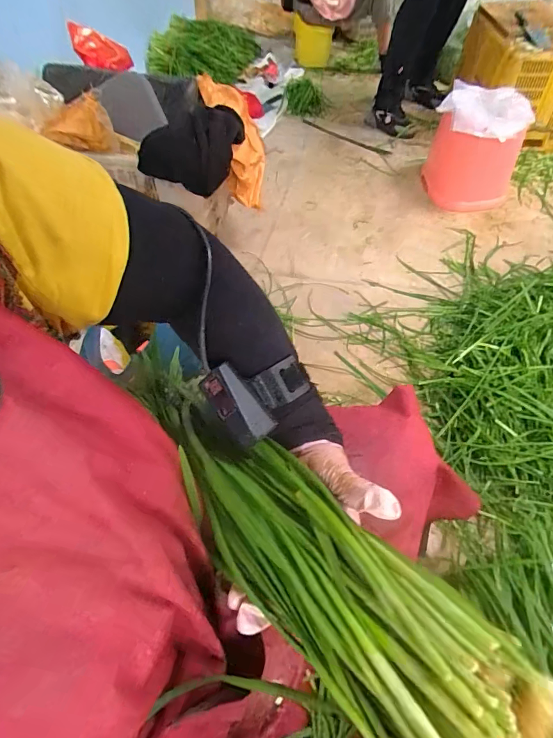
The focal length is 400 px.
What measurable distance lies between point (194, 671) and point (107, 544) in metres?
0.167

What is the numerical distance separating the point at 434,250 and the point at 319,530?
126.9 centimetres

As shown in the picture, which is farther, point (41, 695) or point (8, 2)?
point (8, 2)

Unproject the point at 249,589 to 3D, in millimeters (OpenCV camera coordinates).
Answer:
(-20, 160, 292)

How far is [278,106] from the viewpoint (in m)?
1.971

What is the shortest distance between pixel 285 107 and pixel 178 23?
800 mm

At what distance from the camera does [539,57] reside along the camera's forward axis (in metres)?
1.433

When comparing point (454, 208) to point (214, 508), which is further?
point (454, 208)

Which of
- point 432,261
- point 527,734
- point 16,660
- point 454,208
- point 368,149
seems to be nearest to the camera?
point 16,660

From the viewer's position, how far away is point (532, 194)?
1.531 m

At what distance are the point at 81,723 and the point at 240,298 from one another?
29.9 centimetres

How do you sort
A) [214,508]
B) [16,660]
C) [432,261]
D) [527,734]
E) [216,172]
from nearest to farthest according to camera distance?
[16,660] → [527,734] → [214,508] → [216,172] → [432,261]

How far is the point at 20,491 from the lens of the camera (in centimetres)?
19.0

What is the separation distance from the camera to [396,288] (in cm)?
125.2

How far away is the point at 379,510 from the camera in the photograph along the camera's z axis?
0.260m

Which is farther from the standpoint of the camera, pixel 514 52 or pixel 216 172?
pixel 514 52

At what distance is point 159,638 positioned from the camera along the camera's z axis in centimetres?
25.4

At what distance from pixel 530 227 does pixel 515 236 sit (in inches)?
6.79

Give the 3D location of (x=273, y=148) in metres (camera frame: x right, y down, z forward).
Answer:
(-0.013, -0.963, 1.764)

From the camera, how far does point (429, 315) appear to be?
3.847 feet

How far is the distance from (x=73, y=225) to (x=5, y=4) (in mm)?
1532

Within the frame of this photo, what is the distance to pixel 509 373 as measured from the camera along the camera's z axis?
0.908 metres

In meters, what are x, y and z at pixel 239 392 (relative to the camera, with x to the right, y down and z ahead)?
(-0.031, 0.019, 0.333)
